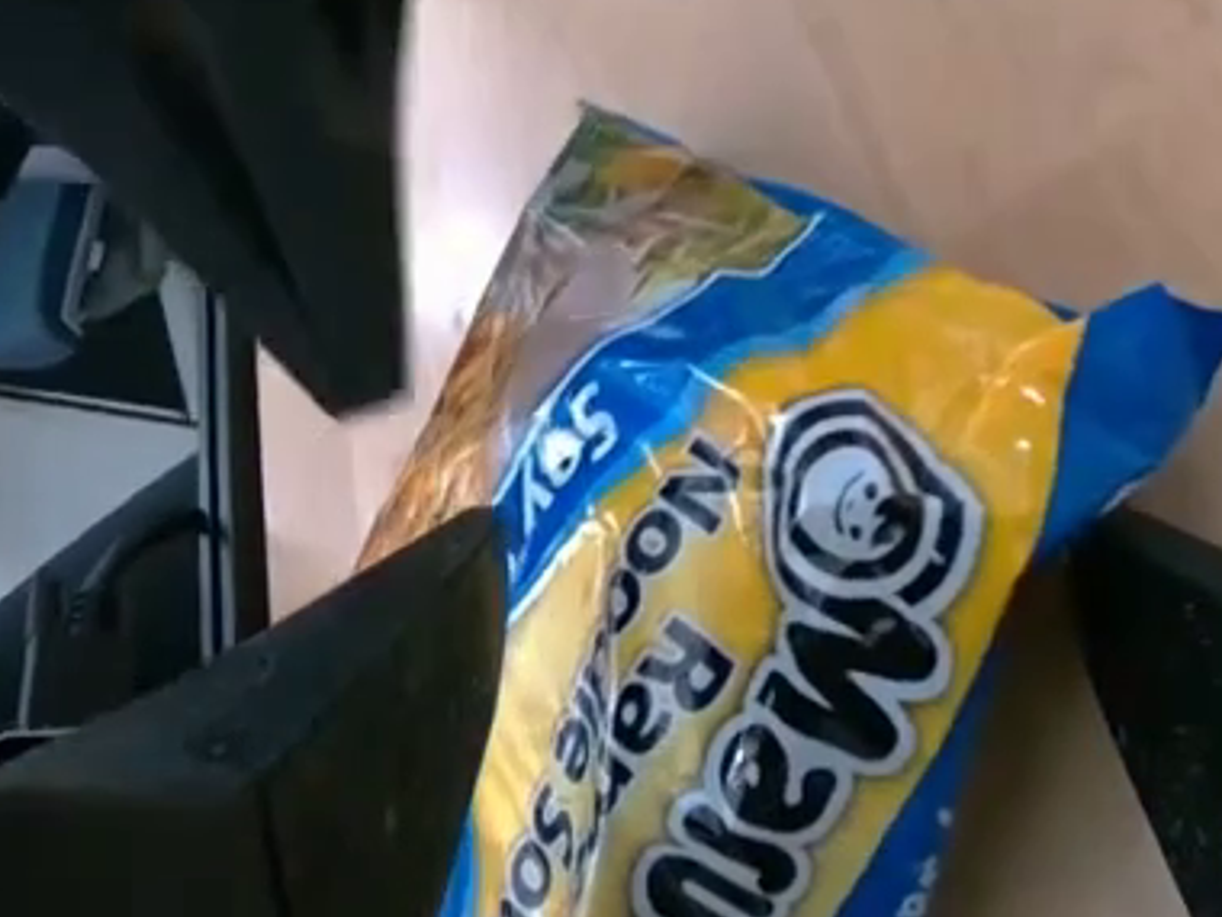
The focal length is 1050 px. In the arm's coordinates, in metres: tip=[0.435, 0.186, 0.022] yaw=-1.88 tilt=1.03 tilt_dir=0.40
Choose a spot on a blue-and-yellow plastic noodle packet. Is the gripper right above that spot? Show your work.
Blue-and-yellow plastic noodle packet: at (786, 429)
Where the gripper would land: (800, 556)
Error right in the picture ≈ 0.010 m
Error up in the picture ≈ 0.008 m
Picture right, in the arm's axes = (cos(yaw), sin(yaw)) = (cos(-1.88), sin(-1.88)) = (-0.304, -0.953)
Picture up, in the arm's axes = (-sin(yaw), cos(yaw)) = (0.953, -0.304)
Move = error right · picture right + error up · picture up = 0.010 · (-0.304, -0.953) + 0.008 · (0.953, -0.304) = (0.005, -0.012) m
Target = tip + move = (0.435, 0.186) + (0.005, -0.012) = (0.440, 0.174) m
Distance to move = √(0.005² + (-0.012)²) = 0.013 m
Lined up (within 0.02 m)? 0.013 < 0.02, so yes
